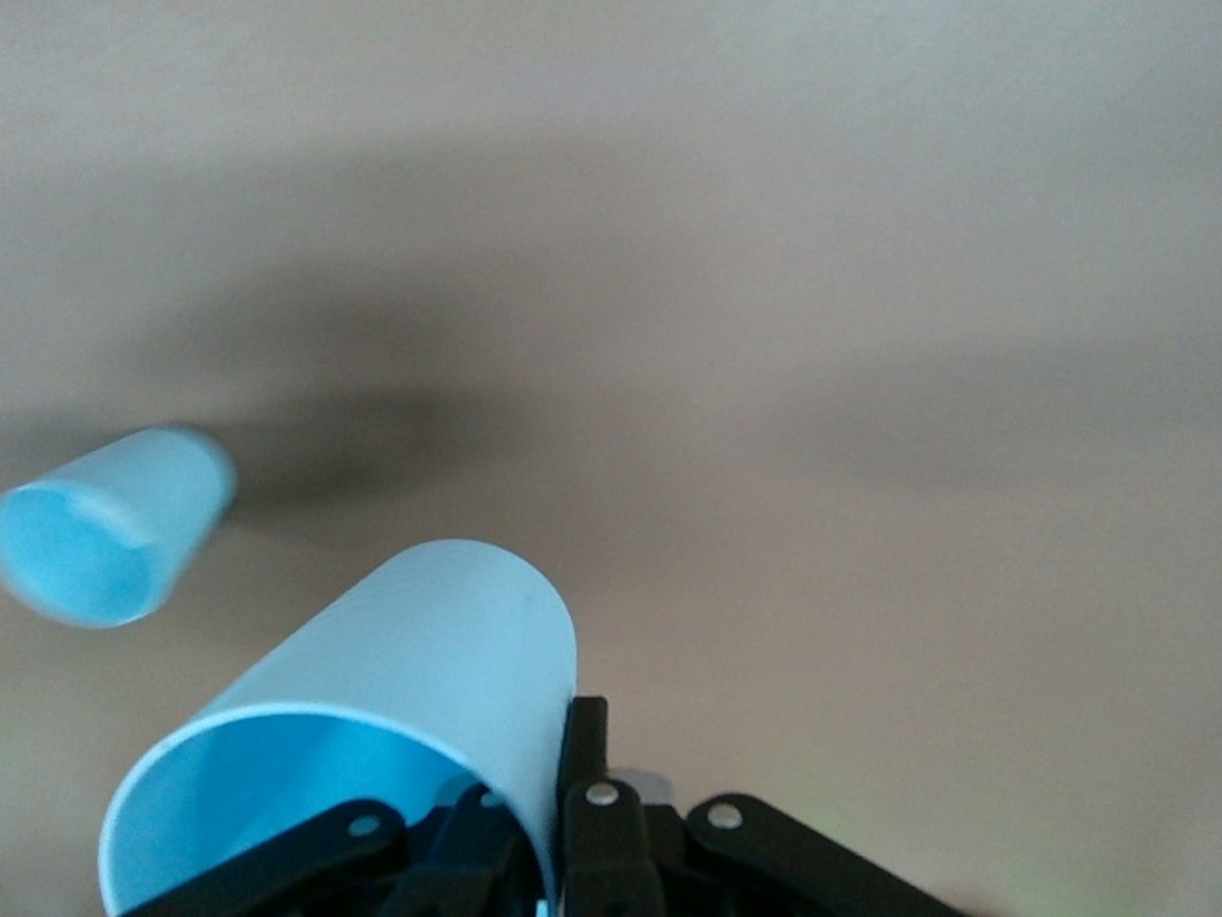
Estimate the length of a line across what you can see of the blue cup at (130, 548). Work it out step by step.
Physical span ~ 7.6 cm
Edge pixels: (86, 454), (158, 606)
Span in pixels = sqrt((158 - 86)**2 + (606 - 454)**2) = 168 px
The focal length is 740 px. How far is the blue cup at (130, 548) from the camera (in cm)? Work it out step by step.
Depth = focal length * physical span / span in pixels = 740 * 7.6 / 168 = 33.5 cm
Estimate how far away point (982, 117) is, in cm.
30.3
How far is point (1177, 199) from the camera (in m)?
0.313
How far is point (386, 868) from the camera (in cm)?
10.5
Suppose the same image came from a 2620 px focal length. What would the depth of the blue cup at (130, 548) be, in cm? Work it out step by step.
Depth = focal length * physical span / span in pixels = 2620 * 7.6 / 168 = 118.5 cm
